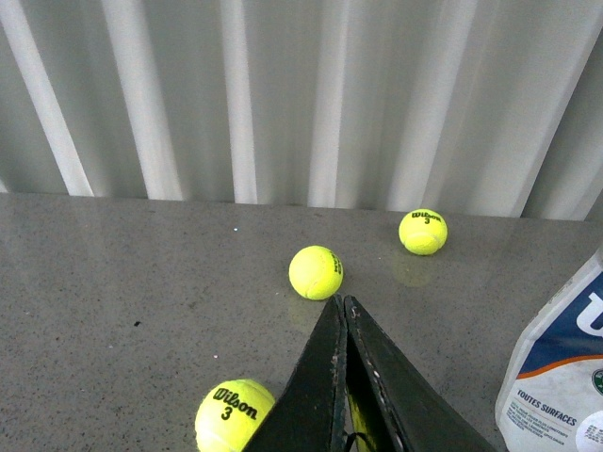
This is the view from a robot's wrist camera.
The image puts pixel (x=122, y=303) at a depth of 0.451 m.
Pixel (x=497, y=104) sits 0.575 m from the camera.
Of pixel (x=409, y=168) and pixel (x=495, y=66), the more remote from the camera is pixel (x=409, y=168).
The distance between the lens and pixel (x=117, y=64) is 0.540 m.
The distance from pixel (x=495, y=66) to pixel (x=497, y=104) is 0.058 m.
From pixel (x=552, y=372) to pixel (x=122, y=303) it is 0.437 m.
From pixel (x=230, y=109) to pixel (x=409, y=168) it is 0.304 m.
